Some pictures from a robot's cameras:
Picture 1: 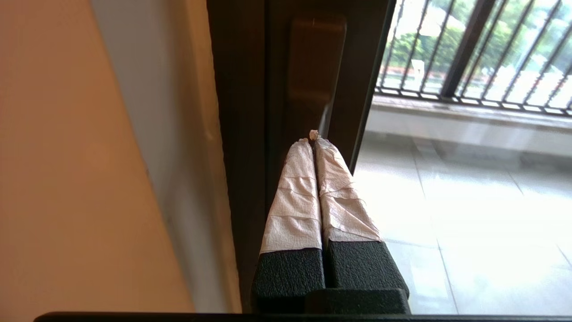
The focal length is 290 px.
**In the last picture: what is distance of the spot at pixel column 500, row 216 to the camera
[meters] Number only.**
1.50

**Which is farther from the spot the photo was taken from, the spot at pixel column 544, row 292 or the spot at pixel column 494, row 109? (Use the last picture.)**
spot at pixel column 494, row 109

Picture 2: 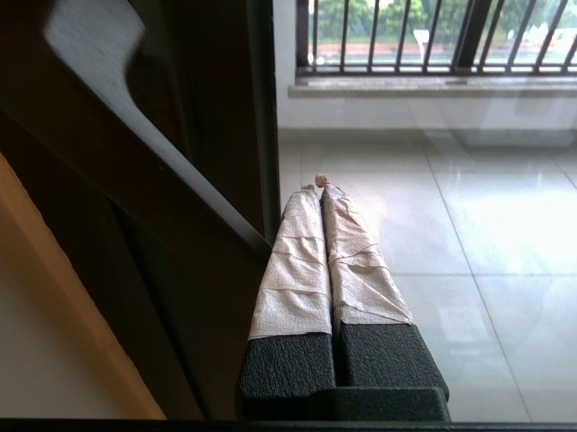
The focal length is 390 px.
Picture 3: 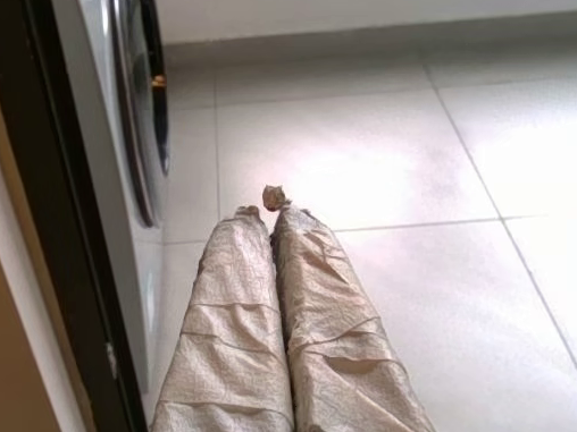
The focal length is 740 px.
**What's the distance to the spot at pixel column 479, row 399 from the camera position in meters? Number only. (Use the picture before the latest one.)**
1.06

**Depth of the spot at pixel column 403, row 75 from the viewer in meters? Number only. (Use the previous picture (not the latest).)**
1.82

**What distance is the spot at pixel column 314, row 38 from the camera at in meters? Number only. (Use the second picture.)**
1.75

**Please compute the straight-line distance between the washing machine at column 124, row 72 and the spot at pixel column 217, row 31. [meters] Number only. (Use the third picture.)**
1.22

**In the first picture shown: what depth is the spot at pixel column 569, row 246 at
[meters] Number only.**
1.38

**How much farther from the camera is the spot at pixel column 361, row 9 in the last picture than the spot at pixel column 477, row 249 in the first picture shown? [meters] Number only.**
0.82

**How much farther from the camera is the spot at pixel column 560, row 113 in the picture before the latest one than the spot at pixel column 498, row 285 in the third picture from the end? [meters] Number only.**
0.58

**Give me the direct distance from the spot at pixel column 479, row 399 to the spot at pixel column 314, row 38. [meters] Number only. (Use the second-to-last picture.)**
1.53

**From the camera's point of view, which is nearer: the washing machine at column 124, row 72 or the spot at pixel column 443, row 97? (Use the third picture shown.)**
washing machine at column 124, row 72

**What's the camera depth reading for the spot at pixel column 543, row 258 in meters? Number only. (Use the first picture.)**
1.33

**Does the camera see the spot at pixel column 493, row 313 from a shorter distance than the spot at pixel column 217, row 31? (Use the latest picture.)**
Yes

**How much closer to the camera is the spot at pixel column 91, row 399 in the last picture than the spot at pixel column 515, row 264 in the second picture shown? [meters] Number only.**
0.58

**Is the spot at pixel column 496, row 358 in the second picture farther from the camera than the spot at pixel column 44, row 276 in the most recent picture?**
Yes

